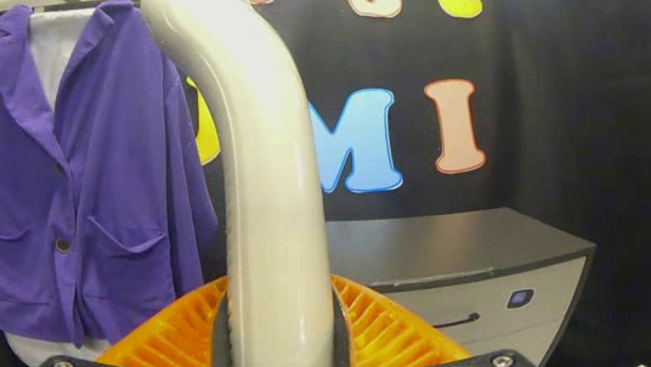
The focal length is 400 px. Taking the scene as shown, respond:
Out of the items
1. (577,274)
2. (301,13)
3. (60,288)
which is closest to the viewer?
(60,288)

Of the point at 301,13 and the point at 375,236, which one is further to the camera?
the point at 301,13

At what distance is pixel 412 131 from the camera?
1092 mm

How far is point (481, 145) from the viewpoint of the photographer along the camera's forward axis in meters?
1.12

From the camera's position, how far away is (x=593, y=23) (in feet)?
2.77

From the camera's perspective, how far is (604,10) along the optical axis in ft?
2.60

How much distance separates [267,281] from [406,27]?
116.2 centimetres

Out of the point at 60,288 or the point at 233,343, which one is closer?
the point at 233,343

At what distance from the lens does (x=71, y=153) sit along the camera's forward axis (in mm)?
461

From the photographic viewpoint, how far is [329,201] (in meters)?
1.06

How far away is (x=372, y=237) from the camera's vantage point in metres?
0.69

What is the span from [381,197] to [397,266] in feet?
1.70

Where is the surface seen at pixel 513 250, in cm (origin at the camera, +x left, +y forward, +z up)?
(-30.2, 59.0, -13.8)

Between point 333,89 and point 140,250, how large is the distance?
29.69 inches

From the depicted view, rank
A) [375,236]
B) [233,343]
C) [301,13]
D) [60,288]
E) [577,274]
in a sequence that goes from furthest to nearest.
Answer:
[301,13], [375,236], [577,274], [60,288], [233,343]

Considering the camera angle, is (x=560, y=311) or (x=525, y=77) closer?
(x=560, y=311)

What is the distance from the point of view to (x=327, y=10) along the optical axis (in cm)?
105.9

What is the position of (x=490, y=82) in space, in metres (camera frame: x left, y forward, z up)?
(-0.522, 1.131, 0.335)

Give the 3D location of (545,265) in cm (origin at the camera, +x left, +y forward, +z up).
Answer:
(-33.7, 53.6, -16.1)

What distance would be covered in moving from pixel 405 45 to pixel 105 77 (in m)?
0.88

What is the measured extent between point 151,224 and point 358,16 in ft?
3.00

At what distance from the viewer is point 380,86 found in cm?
108.0

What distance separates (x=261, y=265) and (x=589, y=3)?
1.21 m
